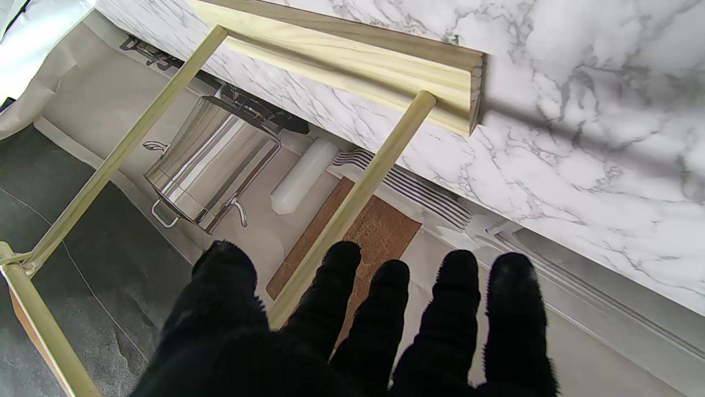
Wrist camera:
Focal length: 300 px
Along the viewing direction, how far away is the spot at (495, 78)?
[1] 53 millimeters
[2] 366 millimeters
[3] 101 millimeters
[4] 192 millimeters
4
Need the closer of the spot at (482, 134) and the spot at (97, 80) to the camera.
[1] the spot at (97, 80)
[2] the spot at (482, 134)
2
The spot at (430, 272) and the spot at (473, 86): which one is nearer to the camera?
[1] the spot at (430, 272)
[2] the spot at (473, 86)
2
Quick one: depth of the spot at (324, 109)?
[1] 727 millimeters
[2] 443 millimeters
2
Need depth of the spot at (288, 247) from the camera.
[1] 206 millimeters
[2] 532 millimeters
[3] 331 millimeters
2
